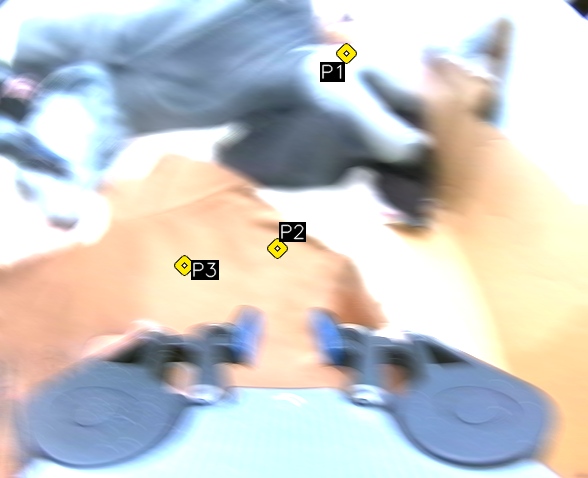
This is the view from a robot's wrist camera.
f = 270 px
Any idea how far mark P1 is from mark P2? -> 17.9 inches
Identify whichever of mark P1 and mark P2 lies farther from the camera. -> Mark P1
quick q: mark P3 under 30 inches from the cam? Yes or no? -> Yes
